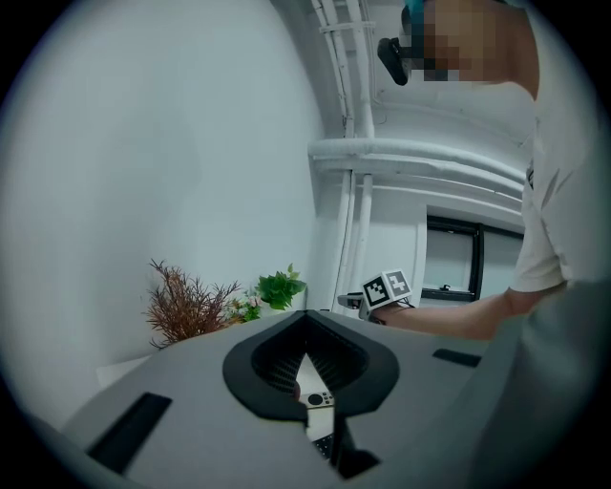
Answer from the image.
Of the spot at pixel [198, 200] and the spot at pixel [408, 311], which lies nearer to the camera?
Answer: The spot at pixel [408, 311].
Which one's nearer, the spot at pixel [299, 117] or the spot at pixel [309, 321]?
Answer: The spot at pixel [309, 321].
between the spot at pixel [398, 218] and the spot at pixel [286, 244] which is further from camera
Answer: The spot at pixel [398, 218].
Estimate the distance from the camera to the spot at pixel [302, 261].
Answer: 129.7 cm.
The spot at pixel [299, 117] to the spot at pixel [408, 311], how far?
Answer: 128.3 cm.
